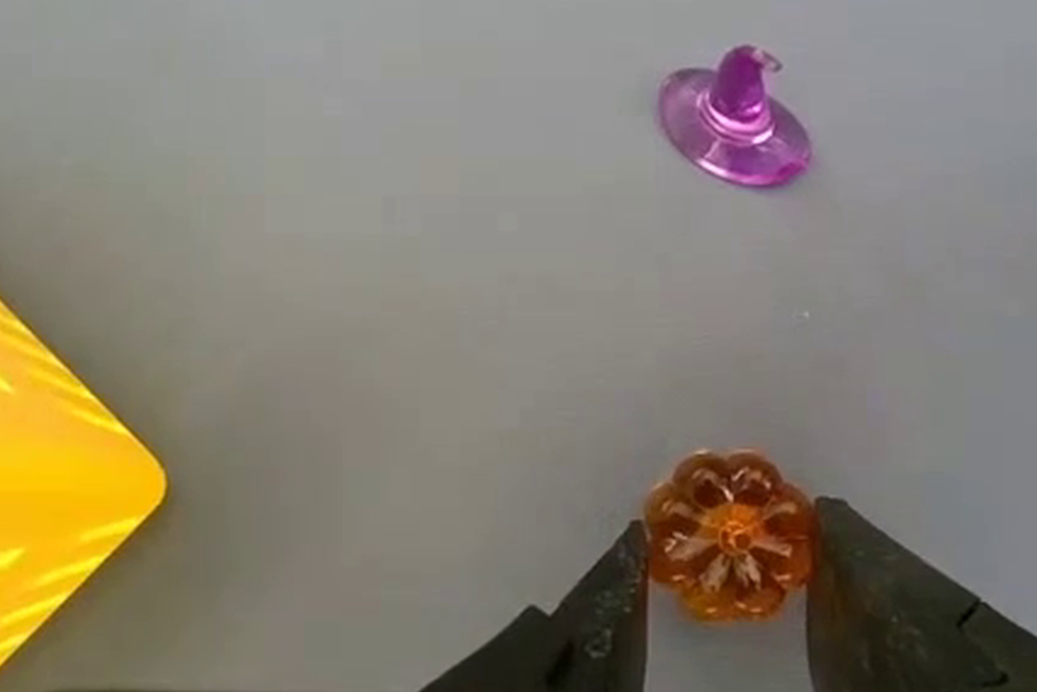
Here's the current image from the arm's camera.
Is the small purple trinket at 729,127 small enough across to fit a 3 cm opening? yes
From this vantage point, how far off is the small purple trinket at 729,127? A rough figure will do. roughly 12 cm
